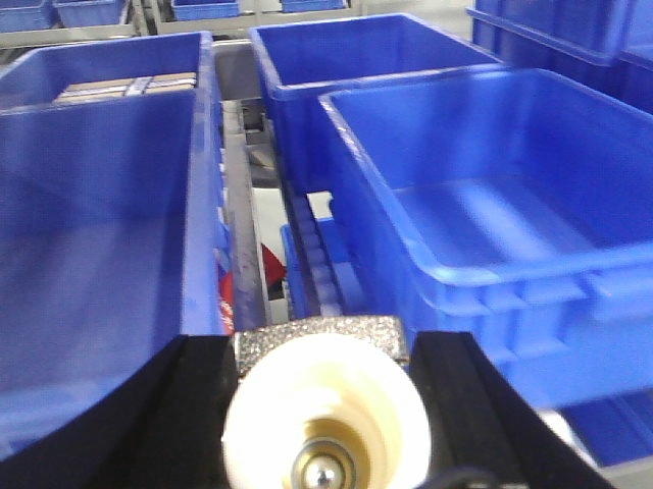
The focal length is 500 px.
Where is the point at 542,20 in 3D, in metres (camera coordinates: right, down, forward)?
(0.403, -0.355, 0.897)

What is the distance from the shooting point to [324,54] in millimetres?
1105

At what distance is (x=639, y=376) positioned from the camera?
41.3cm

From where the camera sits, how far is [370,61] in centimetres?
113.5

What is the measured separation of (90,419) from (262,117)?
1082 millimetres

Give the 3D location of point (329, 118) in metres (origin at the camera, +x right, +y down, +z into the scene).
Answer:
(0.018, -0.126, 0.613)

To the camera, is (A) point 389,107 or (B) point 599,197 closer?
(B) point 599,197

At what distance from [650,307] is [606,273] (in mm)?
40

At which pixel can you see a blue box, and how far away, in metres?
[490,204], 0.716 metres

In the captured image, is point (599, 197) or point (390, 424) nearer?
point (390, 424)

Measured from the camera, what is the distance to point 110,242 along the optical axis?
0.660 meters

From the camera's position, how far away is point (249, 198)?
0.726 meters

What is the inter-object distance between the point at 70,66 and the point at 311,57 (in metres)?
0.486

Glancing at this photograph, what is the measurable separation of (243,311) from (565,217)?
44.4 centimetres

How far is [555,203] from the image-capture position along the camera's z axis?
70.1 cm

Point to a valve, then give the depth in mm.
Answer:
(327, 408), 113 mm

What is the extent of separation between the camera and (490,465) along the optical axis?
7.4cm

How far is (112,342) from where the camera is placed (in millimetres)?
516

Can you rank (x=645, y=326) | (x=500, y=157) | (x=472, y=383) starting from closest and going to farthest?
(x=472, y=383), (x=645, y=326), (x=500, y=157)
